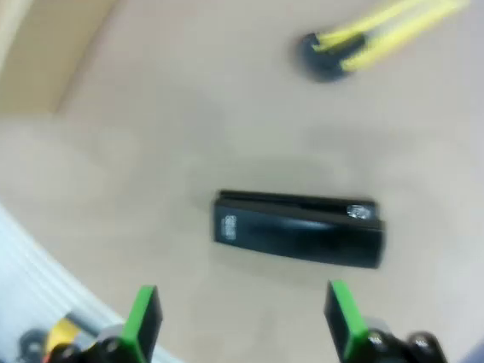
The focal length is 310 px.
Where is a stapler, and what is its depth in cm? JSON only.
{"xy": [298, 230], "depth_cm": 18.8}
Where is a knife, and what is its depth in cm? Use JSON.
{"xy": [374, 34], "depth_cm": 18.2}
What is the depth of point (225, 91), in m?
0.215
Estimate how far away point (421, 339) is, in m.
0.093
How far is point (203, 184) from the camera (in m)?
0.236
